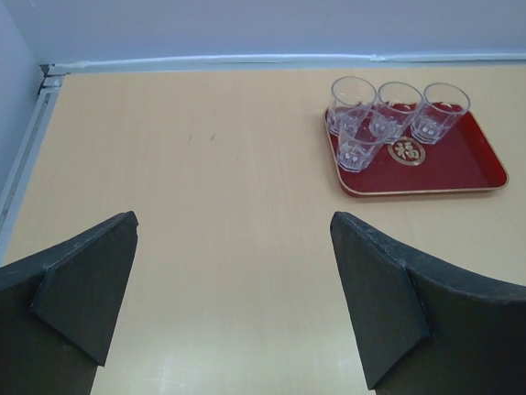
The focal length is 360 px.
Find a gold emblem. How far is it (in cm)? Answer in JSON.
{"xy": [407, 151], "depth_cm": 52.9}
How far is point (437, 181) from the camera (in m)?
0.499
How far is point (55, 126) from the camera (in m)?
0.542
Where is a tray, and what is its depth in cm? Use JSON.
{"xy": [462, 163], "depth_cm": 51.8}
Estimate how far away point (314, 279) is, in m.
0.414
